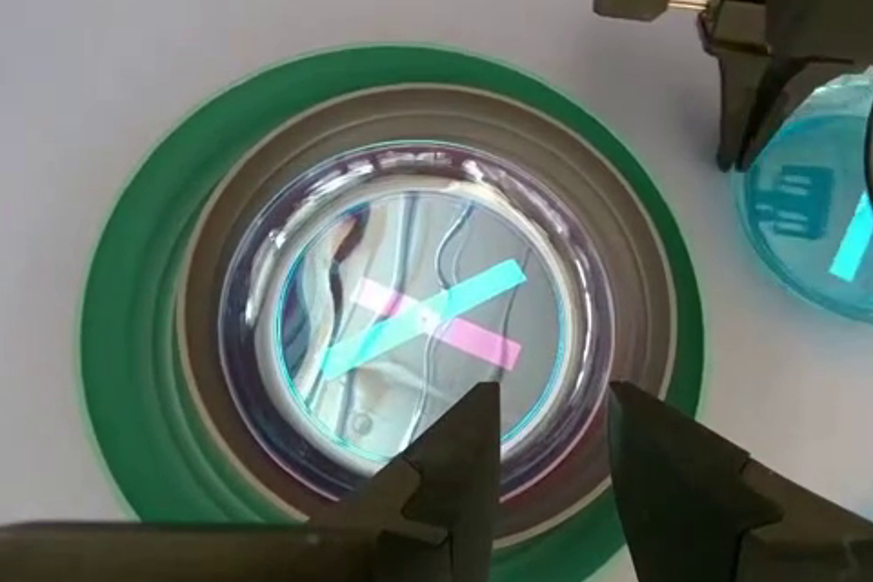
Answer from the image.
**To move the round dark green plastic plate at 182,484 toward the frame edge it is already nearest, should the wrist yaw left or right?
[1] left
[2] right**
[2]

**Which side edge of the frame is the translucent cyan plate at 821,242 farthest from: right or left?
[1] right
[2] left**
[2]

